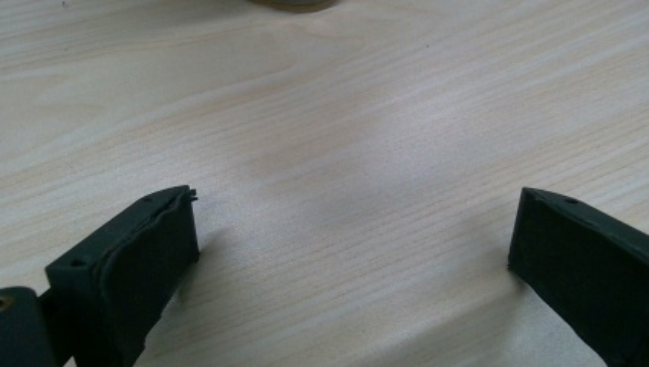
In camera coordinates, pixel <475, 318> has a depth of 94 millimetres.
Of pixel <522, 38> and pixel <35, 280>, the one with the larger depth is pixel <522, 38>.
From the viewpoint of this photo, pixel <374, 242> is 103 millimetres away.
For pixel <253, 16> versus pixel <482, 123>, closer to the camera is pixel <482, 123>.
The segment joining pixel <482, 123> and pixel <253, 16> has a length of 106 millimetres.
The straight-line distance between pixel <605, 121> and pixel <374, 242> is 100 millimetres.
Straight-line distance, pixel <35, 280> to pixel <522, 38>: 197 millimetres.
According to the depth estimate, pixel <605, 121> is 123 millimetres from the camera.
